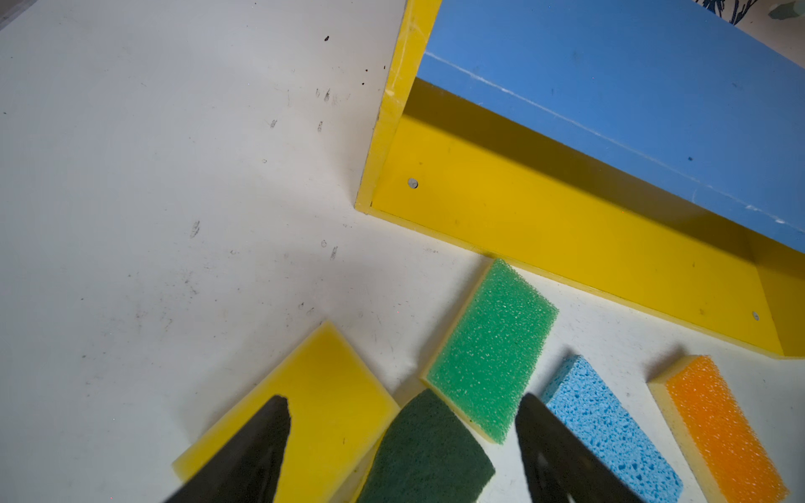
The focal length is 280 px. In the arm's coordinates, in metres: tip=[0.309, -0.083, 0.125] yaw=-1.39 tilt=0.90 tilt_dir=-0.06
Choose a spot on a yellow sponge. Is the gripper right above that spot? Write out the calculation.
Yellow sponge: pixel (342, 409)
Going straight down, the gripper lands at: (357, 393)
Gap right in the picture: about -0.009 m
Gap up in the picture: about -0.008 m
Picture right, in the arm's axes = (cos(yaw), sin(yaw)) = (cos(-1.39), sin(-1.39)) = (0.180, -0.984)
Picture up, in the arm's axes = (-sin(yaw), cos(yaw)) = (0.984, 0.180)
Move = gap right * picture right + gap up * picture up = -0.009 * (0.180, -0.984) + (-0.008) * (0.984, 0.180) = (-0.009, 0.007) m
Goal = tip + move = (0.309, -0.083) + (-0.009, 0.007) = (0.300, -0.076) m
Length of the move = sqrt((-0.009)^2 + 0.007^2) = 0.011 m
Lined up (within 0.02 m)? 0.011 < 0.02, so yes
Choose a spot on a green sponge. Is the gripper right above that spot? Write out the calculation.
Green sponge: pixel (479, 371)
Going straight down, the gripper lands at: (357, 393)
Gap right in the picture: about 0.089 m
Gap up in the picture: about 0.011 m
Picture right, in the arm's axes = (cos(yaw), sin(yaw)) = (cos(-1.39), sin(-1.39)) = (0.180, -0.984)
Picture up, in the arm's axes = (-sin(yaw), cos(yaw)) = (0.984, 0.180)
Move = gap right * picture right + gap up * picture up = 0.089 * (0.180, -0.984) + 0.011 * (0.984, 0.180) = (0.027, -0.086) m
Goal = tip + move = (0.309, -0.083) + (0.027, -0.086) = (0.336, -0.169) m
Length of the move = sqrt(0.027^2 + (-0.086)^2) = 0.090 m
Lined up (within 0.02 m)? 0.090 >= 0.02, so no
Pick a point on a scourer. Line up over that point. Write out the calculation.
Scourer: pixel (736, 474)
Going straight down, the gripper lands at: (357, 393)
Gap right in the picture: about 0.325 m
Gap up in the picture: about -0.065 m
Picture right, in the arm's axes = (cos(yaw), sin(yaw)) = (cos(-1.39), sin(-1.39)) = (0.180, -0.984)
Picture up, in the arm's axes = (-sin(yaw), cos(yaw)) = (0.984, 0.180)
Move = gap right * picture right + gap up * picture up = 0.325 * (0.180, -0.984) + (-0.065) * (0.984, 0.180) = (-0.005, -0.332) m
Goal = tip + move = (0.309, -0.083) + (-0.005, -0.332) = (0.304, -0.415) m
Length of the move = sqrt((-0.005)^2 + (-0.332)^2) = 0.332 m
Lined up to begin with (within 0.02 m)? 0.332 >= 0.02, so no
